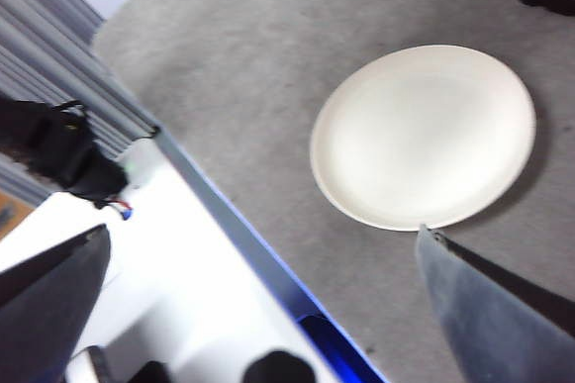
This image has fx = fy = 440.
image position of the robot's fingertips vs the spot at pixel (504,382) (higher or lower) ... Higher
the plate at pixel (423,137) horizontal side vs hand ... Right
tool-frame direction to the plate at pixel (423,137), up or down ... Down
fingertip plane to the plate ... 0.298 m
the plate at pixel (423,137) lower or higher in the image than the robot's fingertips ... Higher
